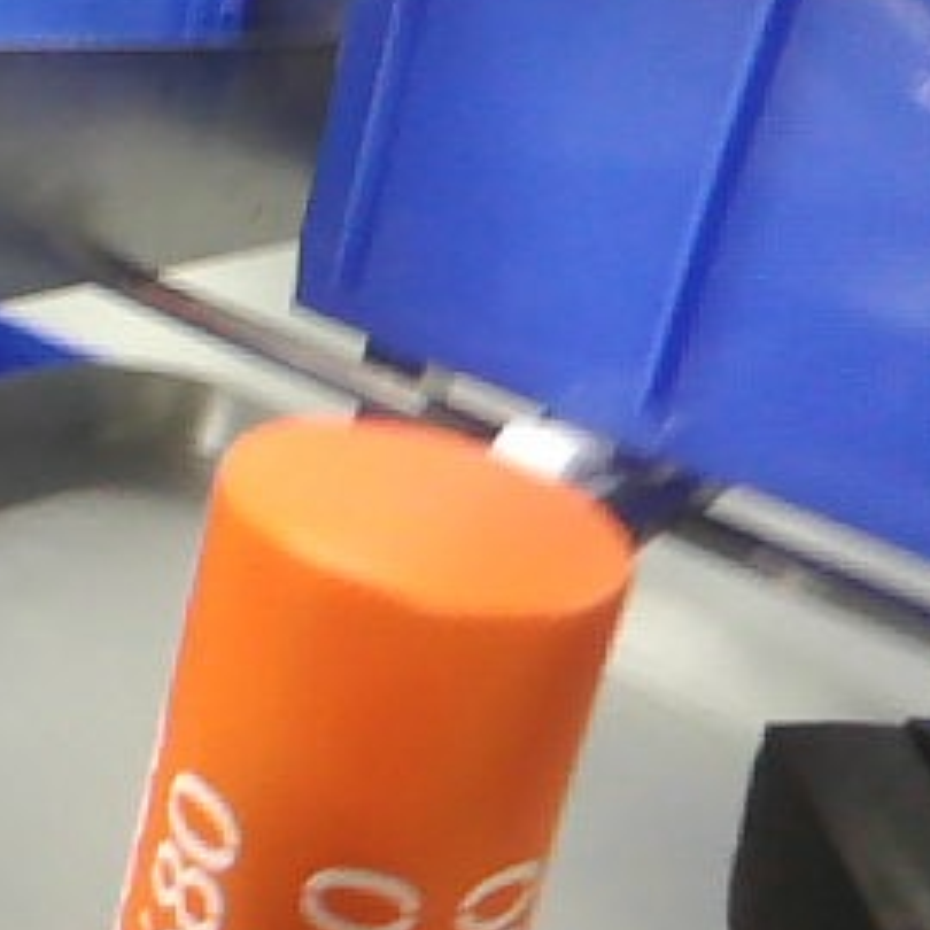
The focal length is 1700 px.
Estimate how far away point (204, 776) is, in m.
0.183
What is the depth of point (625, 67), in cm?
45.7
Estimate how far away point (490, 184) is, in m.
0.487
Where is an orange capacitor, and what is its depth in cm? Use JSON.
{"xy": [404, 607], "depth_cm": 16.8}
